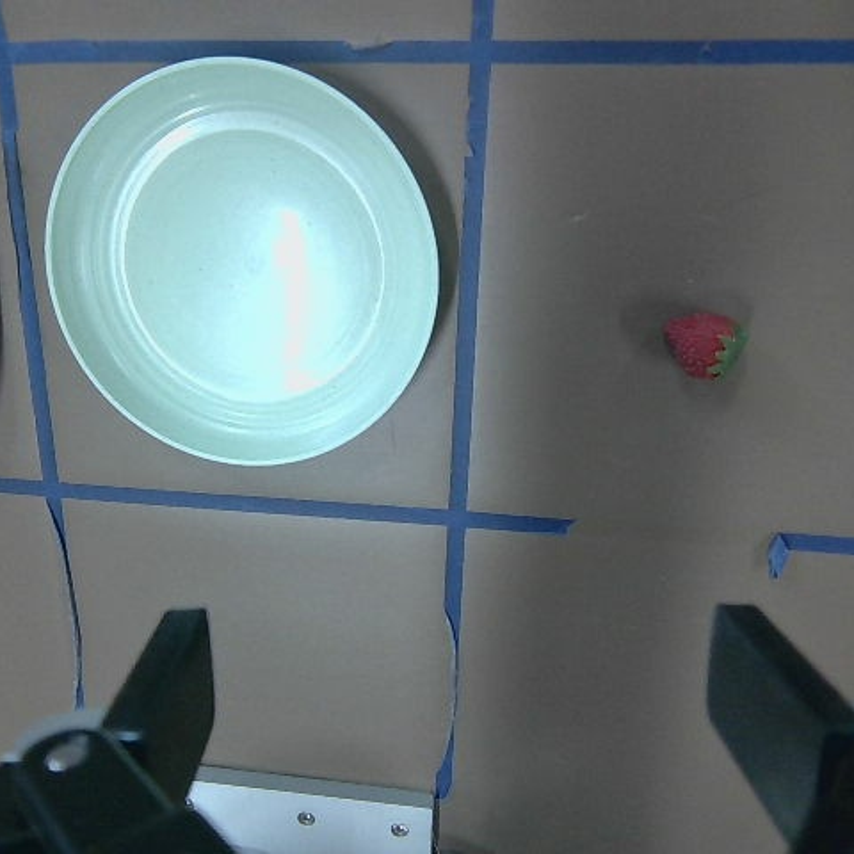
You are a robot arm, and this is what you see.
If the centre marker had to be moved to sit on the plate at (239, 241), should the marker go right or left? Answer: left
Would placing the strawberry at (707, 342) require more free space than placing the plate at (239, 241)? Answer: no
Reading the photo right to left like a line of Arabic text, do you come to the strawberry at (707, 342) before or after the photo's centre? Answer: before
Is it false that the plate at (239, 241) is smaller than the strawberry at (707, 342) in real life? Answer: yes
